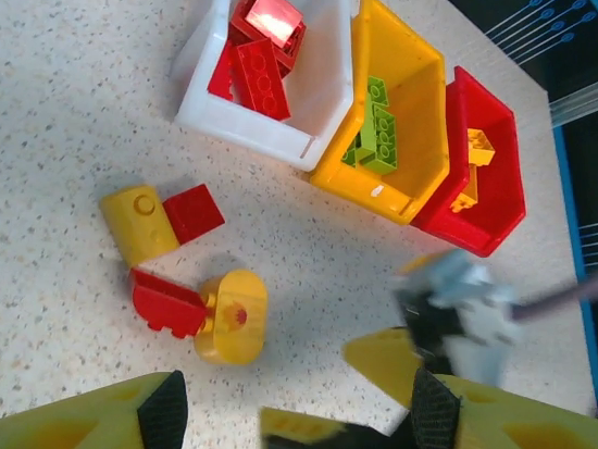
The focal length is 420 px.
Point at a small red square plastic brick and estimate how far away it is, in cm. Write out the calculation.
Pixel: (191, 210)
Opposite edges: (171, 224), (213, 202)
Apparent size = √((213 - 171)² + (224 - 202)²) = 47 px
Actual size ≈ 3.4 cm
Distance from the camera = focal length · actual size / apparent size = 420 · 3.4 / 47 = 30.4 cm
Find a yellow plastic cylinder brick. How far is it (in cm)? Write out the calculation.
Pixel: (136, 217)
Opposite edges: (124, 189), (152, 256)
Apparent size = √((152 - 124)² + (256 - 189)²) = 73 px
Actual size ≈ 4.4 cm
Distance from the camera = focal length · actual size / apparent size = 420 · 4.4 / 73 = 25.3 cm
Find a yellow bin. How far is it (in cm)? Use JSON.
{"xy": [389, 52], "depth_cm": 42.8}
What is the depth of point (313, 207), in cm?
38.7
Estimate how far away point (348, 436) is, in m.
0.180
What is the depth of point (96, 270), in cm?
26.3
